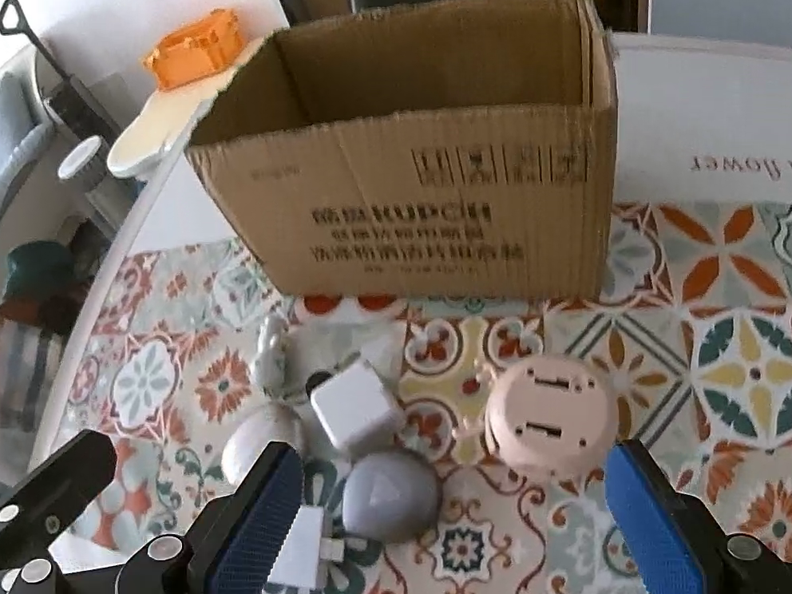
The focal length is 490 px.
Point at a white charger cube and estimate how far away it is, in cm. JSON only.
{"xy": [359, 417], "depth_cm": 27.0}
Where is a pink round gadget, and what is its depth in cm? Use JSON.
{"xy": [550, 409], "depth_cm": 24.6}
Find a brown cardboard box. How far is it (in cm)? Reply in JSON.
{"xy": [417, 150], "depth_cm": 21.7}
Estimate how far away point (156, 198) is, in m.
0.488
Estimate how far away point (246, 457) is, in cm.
26.7
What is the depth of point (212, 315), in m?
0.370
